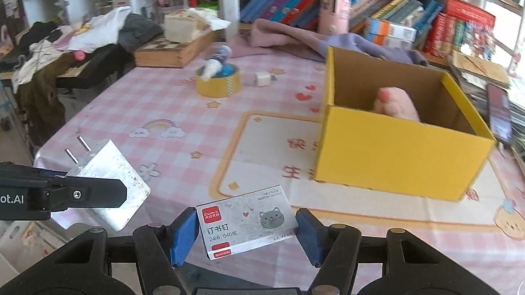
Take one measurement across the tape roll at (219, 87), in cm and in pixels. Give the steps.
Physical size: about 9.0 cm
Edges: (196, 84), (240, 79)
Size in pixels = sqrt((240 - 196)^2 + (84 - 79)^2) = 44 px
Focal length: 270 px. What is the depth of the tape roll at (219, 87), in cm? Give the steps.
Distance from the camera = focal length * physical size / size in pixels = 270 * 9.0 / 44 = 55.2 cm
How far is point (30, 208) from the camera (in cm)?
8.9
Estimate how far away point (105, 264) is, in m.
0.07
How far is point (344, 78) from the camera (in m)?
0.47
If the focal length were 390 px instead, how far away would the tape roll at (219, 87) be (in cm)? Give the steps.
Distance from the camera = focal length * physical size / size in pixels = 390 * 9.0 / 44 = 79.8 cm
